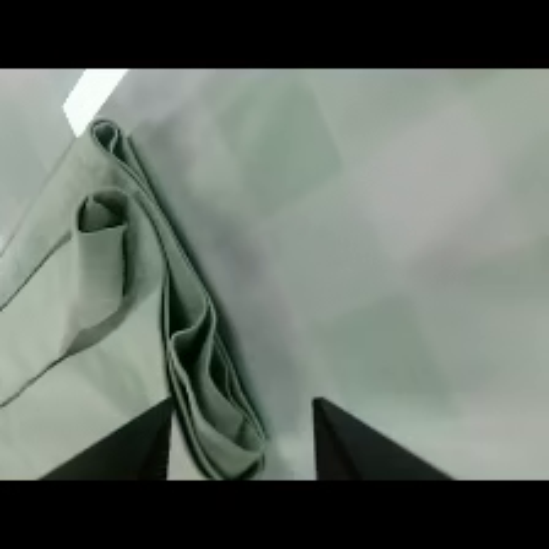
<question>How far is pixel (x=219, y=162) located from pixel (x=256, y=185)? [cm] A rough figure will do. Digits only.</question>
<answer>2</answer>
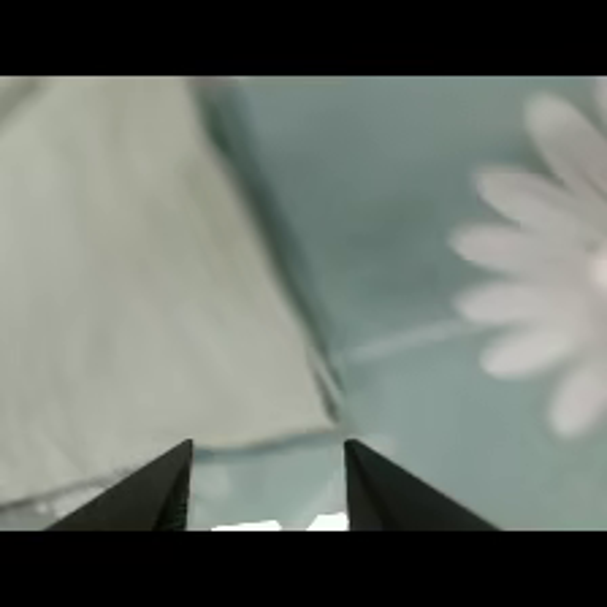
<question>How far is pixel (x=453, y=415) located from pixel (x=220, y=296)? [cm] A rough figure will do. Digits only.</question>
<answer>11</answer>
